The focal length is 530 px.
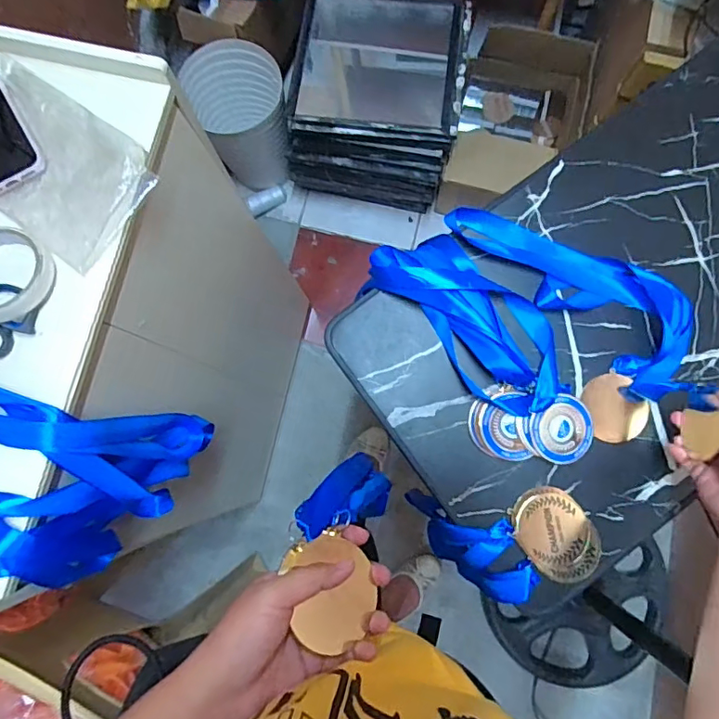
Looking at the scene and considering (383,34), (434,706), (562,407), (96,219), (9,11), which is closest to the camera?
(434,706)

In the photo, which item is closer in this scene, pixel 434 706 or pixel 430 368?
pixel 434 706

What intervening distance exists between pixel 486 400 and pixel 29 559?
1.535 feet

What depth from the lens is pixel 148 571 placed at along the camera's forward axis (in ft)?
3.96

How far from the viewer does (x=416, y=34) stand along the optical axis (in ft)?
3.74

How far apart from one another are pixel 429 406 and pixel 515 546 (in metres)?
0.17

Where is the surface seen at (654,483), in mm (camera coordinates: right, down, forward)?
(322, 135, 568)

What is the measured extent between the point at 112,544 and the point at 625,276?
63.3 cm

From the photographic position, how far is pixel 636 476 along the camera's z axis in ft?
1.87

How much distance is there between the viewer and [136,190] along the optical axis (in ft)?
1.67

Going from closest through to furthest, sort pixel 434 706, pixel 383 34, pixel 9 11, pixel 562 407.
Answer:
pixel 434 706 → pixel 562 407 → pixel 9 11 → pixel 383 34

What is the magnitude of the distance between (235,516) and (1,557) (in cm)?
80.1

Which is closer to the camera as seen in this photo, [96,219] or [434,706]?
[434,706]

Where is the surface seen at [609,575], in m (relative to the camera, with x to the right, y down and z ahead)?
(0.557, 0.478, 1.168)

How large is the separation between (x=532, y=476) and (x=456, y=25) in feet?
3.31

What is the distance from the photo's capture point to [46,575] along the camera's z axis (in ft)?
1.74

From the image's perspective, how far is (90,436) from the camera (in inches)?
20.48

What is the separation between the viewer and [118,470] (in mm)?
558

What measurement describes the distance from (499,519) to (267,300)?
600 mm

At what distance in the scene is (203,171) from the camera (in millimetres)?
679

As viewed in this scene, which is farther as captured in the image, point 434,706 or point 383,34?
point 383,34

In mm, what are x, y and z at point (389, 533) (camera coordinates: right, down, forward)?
(71, 408, 1255)

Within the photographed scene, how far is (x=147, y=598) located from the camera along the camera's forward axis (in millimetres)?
1193
